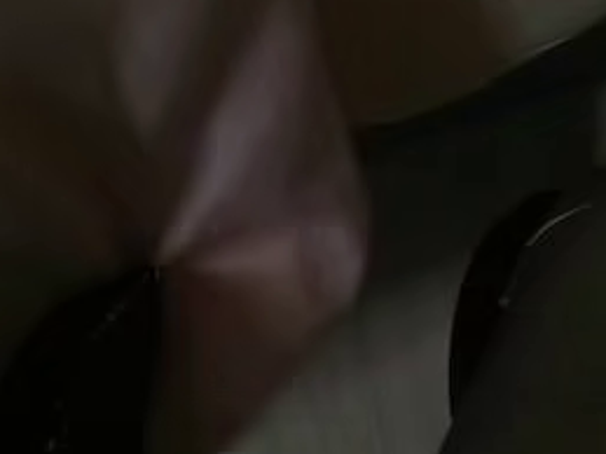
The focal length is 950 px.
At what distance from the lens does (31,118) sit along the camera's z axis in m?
0.097

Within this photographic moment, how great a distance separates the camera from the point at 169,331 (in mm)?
112

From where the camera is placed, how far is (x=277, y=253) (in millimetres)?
120

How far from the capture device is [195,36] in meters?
0.098

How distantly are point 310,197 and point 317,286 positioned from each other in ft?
0.042

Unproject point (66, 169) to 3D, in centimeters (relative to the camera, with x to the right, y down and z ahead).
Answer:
(-2.4, -0.6, 10.0)

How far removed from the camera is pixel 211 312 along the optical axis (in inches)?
4.59

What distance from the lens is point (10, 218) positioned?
3.82 inches

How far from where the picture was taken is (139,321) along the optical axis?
101 millimetres

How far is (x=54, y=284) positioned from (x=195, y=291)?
1.8 cm

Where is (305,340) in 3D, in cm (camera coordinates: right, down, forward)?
(0.0, 1.5, 12.8)

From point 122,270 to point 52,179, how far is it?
0.044ft

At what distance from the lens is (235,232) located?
0.378 feet

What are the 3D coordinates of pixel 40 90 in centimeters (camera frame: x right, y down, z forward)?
(-2.7, -1.4, 9.9)

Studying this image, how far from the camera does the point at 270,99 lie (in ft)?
0.364
